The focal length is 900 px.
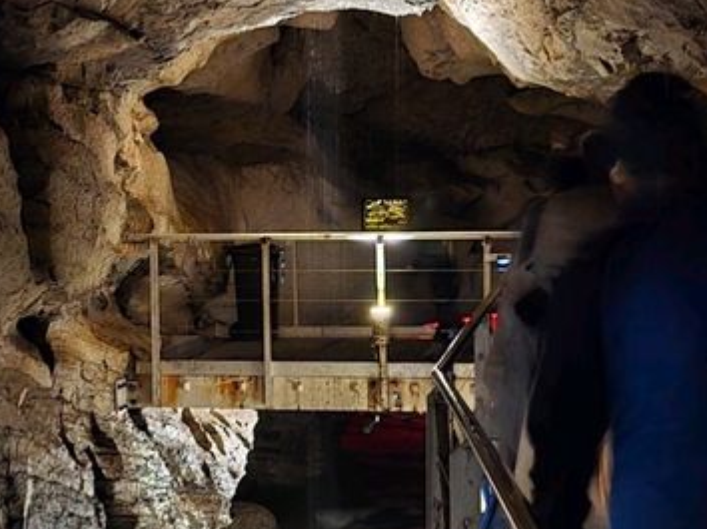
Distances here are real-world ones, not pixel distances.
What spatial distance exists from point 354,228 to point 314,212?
0.78 m

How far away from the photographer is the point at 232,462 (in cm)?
953

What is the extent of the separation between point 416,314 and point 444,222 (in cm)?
200

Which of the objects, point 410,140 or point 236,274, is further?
point 410,140

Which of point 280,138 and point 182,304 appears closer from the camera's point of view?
point 182,304

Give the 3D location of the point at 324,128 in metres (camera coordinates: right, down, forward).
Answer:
(-0.45, -2.09, 13.83)

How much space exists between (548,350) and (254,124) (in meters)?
11.4

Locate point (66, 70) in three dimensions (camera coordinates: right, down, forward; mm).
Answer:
(-2288, -1548, 6951)

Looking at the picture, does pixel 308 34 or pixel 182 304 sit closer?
pixel 182 304

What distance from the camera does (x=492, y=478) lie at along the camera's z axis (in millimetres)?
2104

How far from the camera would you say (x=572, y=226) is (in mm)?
2305

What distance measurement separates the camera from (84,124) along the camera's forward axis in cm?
719

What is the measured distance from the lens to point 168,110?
12.6 metres

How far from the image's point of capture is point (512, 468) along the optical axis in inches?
94.2

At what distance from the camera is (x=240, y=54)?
11.4 m

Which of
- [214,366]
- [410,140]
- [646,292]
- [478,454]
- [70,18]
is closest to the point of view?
[646,292]

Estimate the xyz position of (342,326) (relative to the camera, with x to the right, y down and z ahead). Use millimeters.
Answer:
(-159, 795, 11853)

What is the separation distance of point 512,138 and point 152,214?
6967 mm

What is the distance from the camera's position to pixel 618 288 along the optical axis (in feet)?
6.47

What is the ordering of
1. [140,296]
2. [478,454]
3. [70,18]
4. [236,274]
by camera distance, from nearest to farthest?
[478,454] → [70,18] → [140,296] → [236,274]

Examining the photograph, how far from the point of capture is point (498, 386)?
2.60 meters

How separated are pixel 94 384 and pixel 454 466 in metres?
5.39

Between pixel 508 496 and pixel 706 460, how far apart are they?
389 millimetres
